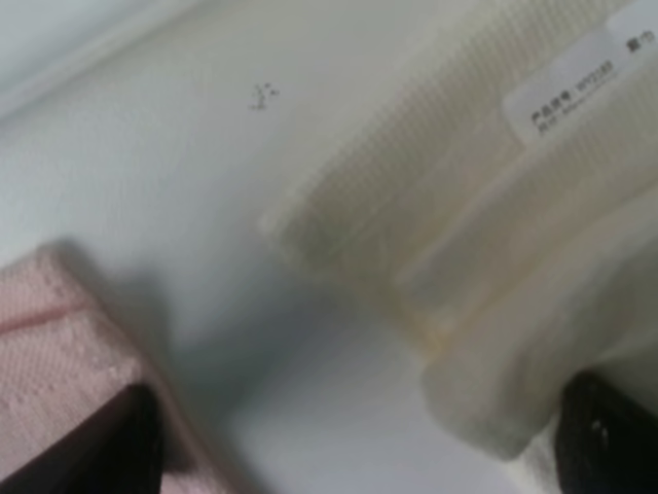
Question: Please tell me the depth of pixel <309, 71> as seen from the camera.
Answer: 0.096 m

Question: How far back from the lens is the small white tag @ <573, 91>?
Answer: 0.100 m

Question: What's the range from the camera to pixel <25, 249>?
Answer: 0.103 m

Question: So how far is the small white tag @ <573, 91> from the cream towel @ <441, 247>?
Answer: 0.032 m

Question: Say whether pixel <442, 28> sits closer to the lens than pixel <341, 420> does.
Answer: Yes

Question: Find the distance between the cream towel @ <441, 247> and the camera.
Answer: 0.106 m

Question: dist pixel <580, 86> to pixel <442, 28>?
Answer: 0.024 m

